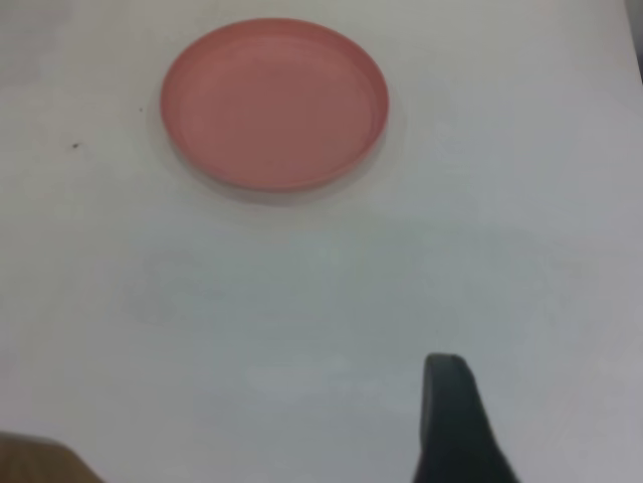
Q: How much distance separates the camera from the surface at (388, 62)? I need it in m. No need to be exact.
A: 0.59 metres
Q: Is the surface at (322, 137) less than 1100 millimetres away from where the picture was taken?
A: yes
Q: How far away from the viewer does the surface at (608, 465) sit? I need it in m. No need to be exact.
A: 0.41 metres
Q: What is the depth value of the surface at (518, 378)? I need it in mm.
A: 442 millimetres
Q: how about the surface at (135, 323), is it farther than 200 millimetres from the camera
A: yes
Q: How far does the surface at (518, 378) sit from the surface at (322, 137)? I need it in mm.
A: 257 millimetres
